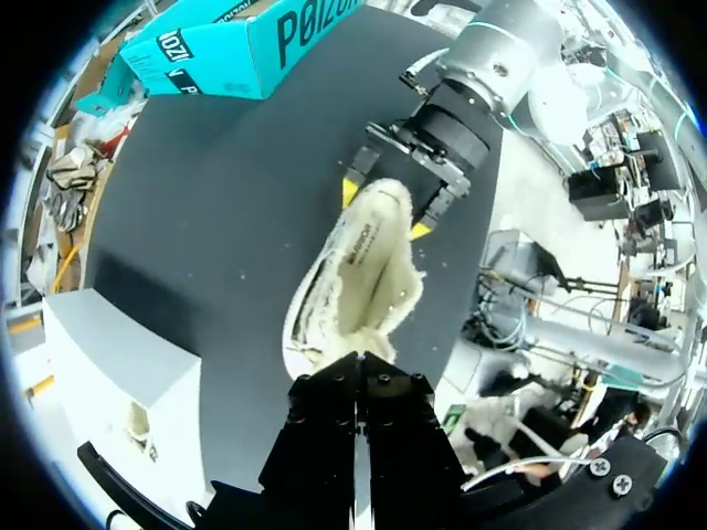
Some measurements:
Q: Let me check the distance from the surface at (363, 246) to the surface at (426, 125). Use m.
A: 0.153 m.
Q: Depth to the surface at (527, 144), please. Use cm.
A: 125.8 cm.
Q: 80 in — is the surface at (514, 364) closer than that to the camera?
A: Yes.
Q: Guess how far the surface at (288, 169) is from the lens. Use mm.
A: 269 mm.
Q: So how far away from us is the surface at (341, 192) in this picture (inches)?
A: 11.3 in.
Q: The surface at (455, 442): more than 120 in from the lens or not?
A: No.
